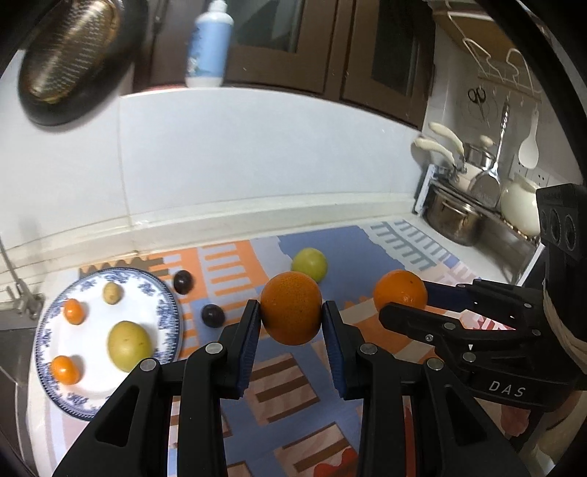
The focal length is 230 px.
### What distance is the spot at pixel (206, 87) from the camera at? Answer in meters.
~0.238 m

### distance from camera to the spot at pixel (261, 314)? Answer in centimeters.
~11.4 cm

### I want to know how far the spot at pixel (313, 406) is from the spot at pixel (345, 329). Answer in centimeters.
~13.4 cm

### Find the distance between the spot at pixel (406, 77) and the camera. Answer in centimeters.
~42.5 cm

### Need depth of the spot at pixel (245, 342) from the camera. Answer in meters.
~0.085 m

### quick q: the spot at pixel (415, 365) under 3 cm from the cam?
Nope

